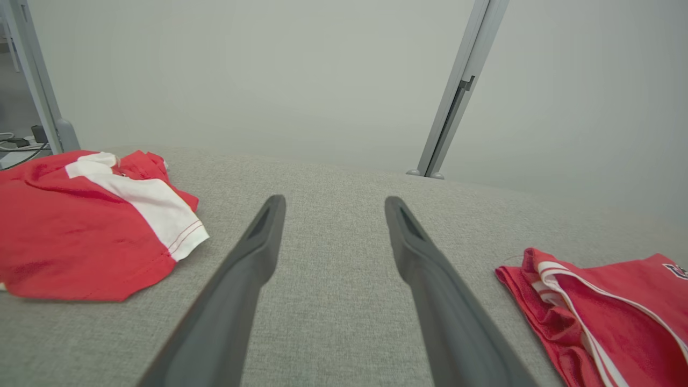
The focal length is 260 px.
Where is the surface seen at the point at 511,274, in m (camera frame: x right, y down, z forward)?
(0.153, 0.080, 0.236)

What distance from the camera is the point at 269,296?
197 mm

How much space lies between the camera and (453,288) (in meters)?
0.065

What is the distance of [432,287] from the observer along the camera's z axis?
0.066 m

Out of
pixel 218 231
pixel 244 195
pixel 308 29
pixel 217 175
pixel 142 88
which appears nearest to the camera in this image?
pixel 218 231

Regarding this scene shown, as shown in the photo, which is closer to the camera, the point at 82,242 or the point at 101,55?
the point at 82,242

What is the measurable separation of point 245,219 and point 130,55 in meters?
0.606

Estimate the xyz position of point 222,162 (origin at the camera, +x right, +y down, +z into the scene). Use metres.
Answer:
(-0.176, -0.036, 0.379)

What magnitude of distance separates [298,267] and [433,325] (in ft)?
0.578

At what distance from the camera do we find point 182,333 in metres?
0.055

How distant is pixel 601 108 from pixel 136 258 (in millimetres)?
960

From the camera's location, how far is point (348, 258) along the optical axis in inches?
9.46

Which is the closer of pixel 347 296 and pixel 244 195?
pixel 347 296

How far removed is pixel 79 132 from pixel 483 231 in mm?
976

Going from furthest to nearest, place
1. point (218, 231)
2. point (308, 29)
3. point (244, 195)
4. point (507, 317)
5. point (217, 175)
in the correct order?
point (308, 29) → point (217, 175) → point (244, 195) → point (218, 231) → point (507, 317)

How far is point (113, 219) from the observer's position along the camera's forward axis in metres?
0.203

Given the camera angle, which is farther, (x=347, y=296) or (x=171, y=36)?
(x=171, y=36)

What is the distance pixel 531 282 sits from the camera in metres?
0.226

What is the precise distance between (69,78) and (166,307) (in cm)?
78.0

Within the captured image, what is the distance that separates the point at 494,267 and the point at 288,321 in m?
0.203

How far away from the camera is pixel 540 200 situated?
42.9 centimetres

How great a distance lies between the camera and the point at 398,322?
0.639 ft

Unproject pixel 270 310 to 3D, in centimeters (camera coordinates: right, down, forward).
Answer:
(-5.3, 9.0, 18.8)
